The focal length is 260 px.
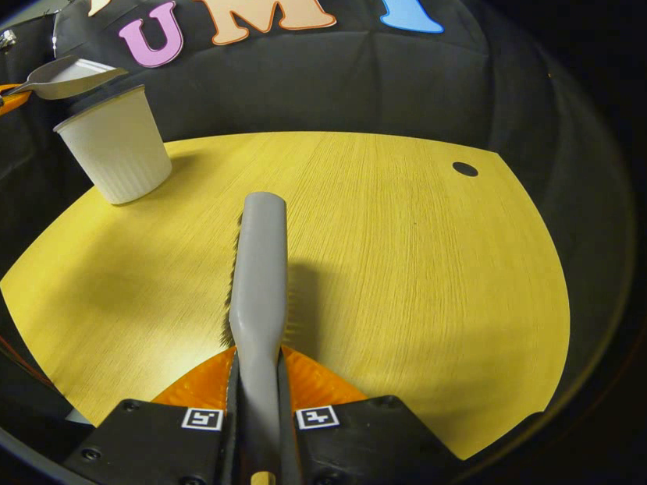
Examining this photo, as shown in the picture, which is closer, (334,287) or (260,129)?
(334,287)

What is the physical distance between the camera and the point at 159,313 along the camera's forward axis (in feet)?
0.622

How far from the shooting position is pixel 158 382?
0.140 metres

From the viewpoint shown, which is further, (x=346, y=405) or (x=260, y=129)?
(x=260, y=129)

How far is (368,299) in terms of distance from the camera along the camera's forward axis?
20.8 cm

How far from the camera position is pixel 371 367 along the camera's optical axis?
0.164 m

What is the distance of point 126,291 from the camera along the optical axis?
0.204 meters

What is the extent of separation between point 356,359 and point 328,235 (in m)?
0.145

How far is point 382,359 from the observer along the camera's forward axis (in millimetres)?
169

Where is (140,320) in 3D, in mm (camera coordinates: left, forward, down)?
(168, 181, 87)

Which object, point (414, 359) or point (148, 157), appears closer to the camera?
point (414, 359)

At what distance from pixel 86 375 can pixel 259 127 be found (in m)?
0.659

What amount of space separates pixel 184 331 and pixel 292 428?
15.9 cm

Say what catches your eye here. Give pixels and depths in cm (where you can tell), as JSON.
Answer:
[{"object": "yellow wooden desktop", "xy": [399, 267], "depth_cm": 23.3}, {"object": "bin", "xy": [117, 153], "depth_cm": 26.8}, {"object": "dustpan", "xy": [70, 78]}, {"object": "small grey broom", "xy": [259, 267], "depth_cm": 13.4}]

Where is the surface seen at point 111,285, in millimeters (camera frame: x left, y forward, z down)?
(237, 207, 59)

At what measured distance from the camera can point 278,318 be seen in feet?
0.393

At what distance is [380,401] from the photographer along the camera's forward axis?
7.6 cm

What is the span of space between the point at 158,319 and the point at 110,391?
100 millimetres
